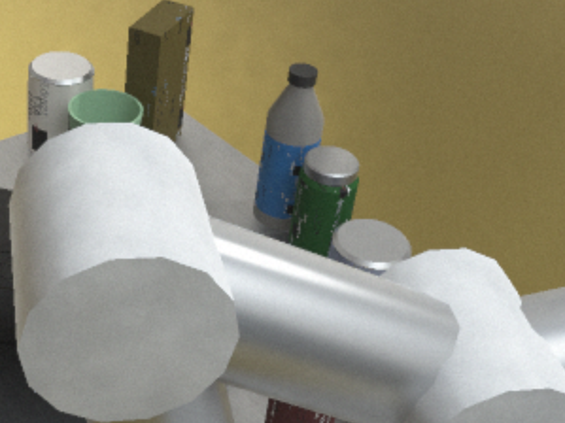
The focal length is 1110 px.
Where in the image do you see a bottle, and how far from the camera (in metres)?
(288, 146), 1.156 metres

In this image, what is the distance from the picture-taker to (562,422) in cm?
55.2

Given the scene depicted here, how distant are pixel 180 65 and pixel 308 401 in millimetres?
777

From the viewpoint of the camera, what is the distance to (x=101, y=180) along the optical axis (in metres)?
0.494

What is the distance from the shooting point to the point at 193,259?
0.469 m

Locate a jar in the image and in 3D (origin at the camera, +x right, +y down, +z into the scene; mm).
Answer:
[324,197], at (42, -15, 1130)

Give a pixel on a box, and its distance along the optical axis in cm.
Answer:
(159, 65), 120.2 cm

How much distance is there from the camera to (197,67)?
2.920 m

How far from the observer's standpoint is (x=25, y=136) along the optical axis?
51.09 inches

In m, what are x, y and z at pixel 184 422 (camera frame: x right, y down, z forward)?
(-0.048, 0.102, 0.545)

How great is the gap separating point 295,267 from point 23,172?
139mm

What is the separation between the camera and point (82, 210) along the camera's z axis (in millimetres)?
481

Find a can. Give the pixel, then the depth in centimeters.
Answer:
(53, 93), 120.5 centimeters

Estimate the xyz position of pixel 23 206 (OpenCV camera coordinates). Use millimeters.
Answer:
(-121, -2, 512)

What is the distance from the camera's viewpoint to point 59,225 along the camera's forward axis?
478mm

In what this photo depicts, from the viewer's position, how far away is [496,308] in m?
0.577
